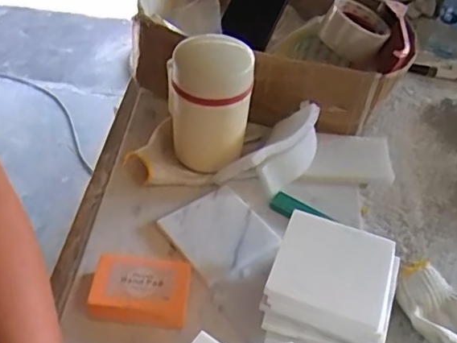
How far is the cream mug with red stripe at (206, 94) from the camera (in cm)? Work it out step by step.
Opposite edges: (211, 33), (210, 173)
Real span ≈ 17.0 cm
Span in the image = √((211 − 210)² + (173 − 33)²) = 140 px
Focal length ≈ 550 px
Depth = focal length × real span / span in the image = 550 × 17.0 / 140 = 66.8 cm
